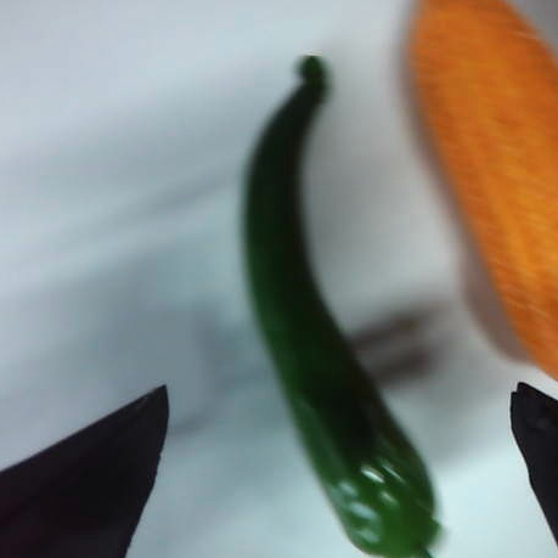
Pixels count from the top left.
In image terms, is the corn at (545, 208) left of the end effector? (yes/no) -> No
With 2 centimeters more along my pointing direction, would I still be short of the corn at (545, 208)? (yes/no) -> Yes
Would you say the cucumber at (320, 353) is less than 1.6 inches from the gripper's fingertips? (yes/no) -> Yes
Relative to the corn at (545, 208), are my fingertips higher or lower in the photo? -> Lower
